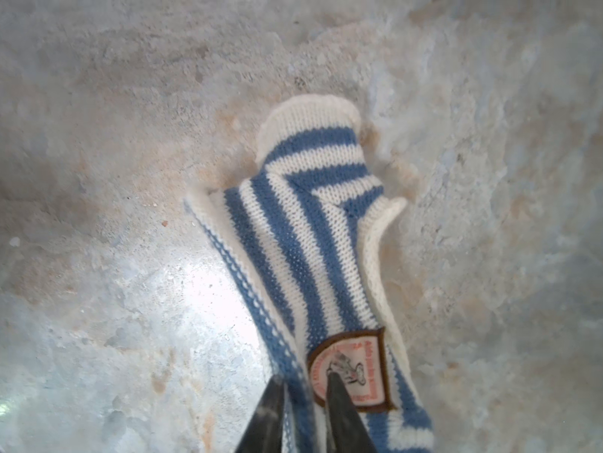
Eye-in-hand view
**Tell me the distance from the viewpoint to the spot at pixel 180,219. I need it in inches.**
6.0 in

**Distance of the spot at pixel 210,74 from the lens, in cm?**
15.0 cm

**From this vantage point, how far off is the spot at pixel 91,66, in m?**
0.163 m

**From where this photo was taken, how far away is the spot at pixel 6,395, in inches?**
6.9 in

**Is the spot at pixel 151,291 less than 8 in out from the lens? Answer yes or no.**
yes

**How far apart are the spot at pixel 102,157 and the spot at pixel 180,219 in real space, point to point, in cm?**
6.5 cm

